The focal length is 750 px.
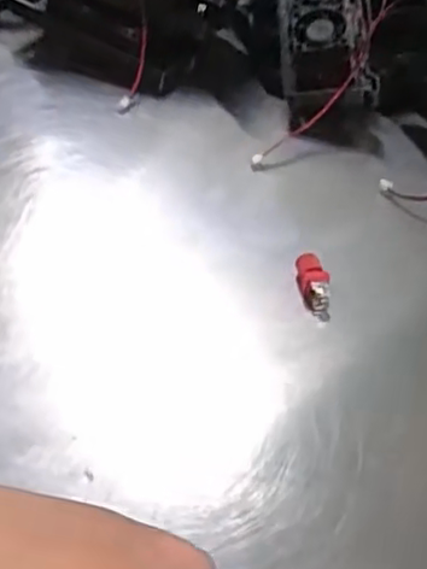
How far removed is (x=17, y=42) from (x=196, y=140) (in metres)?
0.202

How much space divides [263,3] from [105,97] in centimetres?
16.2

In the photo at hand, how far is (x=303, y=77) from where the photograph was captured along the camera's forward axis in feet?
1.865

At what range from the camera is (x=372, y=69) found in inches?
21.59

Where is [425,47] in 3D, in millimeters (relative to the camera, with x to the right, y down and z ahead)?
(150, -166, 540)

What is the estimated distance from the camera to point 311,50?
568mm

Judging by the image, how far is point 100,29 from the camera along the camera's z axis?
2.001ft

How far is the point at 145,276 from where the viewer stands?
58.5 centimetres

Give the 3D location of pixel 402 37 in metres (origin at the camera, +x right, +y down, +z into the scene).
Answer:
(0.135, -0.174, 0.545)

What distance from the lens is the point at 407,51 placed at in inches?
21.48

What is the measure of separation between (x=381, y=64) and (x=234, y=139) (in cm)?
11.8

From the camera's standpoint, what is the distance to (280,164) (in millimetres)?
520

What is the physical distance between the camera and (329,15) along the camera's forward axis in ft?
1.830

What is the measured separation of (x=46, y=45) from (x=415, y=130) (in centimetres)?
30.2

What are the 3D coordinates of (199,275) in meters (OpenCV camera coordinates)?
(-0.009, -0.006, 0.564)

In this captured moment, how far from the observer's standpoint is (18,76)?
1.924ft
